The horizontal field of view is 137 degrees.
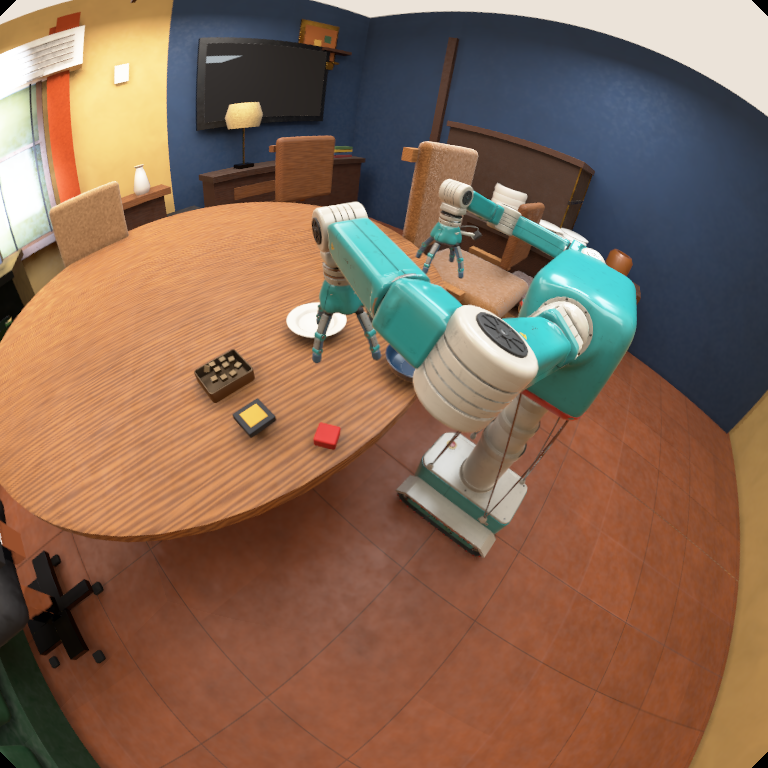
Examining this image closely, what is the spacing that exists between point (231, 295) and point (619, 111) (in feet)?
11.121

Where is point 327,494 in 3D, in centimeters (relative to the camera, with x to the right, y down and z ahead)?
(-25.8, 50.4, 138.9)

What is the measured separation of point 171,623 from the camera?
837 mm

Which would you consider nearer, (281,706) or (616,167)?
(281,706)

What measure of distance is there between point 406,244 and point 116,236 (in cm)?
179.9

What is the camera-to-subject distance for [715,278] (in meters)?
1.681

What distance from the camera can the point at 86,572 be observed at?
0.835 m

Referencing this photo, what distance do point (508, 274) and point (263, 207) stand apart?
1.638 metres

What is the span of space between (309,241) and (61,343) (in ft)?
3.939

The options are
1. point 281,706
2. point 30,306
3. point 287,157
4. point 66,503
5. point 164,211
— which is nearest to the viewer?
point 66,503

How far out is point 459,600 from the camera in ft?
3.637

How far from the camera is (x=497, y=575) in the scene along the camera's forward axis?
1.194m

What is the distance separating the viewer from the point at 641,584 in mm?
1116

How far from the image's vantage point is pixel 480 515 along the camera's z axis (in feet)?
3.971

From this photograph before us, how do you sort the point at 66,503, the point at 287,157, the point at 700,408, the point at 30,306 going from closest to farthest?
the point at 66,503, the point at 30,306, the point at 287,157, the point at 700,408

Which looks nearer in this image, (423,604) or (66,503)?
(66,503)

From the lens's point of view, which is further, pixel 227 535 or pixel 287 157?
pixel 287 157

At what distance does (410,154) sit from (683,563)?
286.3 cm

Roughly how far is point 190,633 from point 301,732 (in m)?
0.582

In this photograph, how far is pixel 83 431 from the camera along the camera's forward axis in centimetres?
57.0

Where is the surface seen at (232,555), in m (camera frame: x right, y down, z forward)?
(-0.639, 0.723, 1.113)

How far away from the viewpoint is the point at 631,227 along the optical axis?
2.093 m

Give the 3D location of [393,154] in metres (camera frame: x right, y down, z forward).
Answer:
(0.119, -2.867, 3.294)
